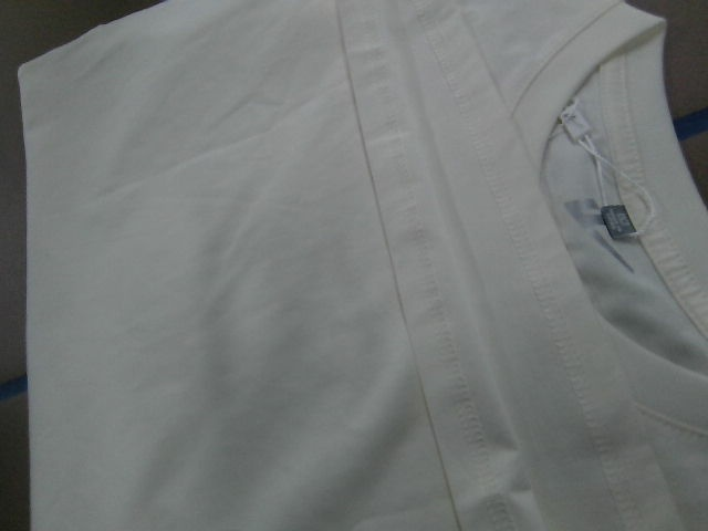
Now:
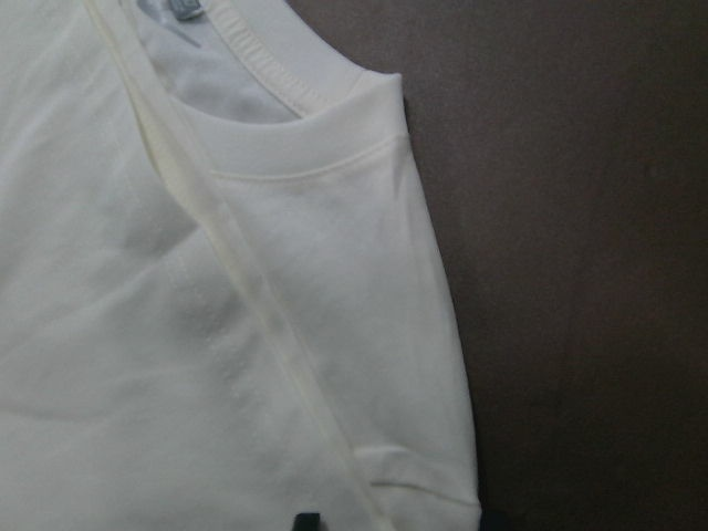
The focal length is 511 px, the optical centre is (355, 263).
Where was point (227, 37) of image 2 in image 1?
[662, 268]
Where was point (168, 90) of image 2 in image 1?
[595, 306]
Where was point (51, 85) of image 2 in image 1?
[466, 263]
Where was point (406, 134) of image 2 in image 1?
out of view
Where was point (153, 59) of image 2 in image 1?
[579, 268]
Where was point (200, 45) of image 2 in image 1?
[633, 270]
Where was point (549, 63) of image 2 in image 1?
out of view
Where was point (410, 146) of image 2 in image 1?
out of view
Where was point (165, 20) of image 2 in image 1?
[595, 232]
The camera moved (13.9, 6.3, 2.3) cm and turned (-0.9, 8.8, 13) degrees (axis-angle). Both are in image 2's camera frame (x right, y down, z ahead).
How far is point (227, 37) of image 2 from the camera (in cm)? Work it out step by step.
Same point in image 1: (662, 268)
Lens distortion: small
Without the rotation = (662, 268) rotated by (0.9, -8.8, -13) degrees = (557, 204)
Disparity in x = 557 - 227 = 330 px
Pixels from centre = 557 - 355 = 202 px
Depth = (focal length × move right - pixels from centre × move ahead) / disparity = (511 × 13.9 - 202 × 2.3) / 330 = (7102.9 - 464.6) / 330 = 6638.3 / 330 = 20.1 cm
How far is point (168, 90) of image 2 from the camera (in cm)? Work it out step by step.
Same point in image 1: (595, 306)
Lens distortion: small
Without the rotation = (595, 306) rotated by (0.9, -8.8, -13) degrees = (508, 252)
Disparity in x = 508 - 168 = 340 px
Pixels from centre = 508 - 355 = 153 px
Depth = (focal length × move right - pixels from centre × move ahead) / disparity = (511 × 13.9 - 153 × 2.3) / 340 = (7102.9 - 351.9) / 340 = 6751 / 340 = 19.9 cm
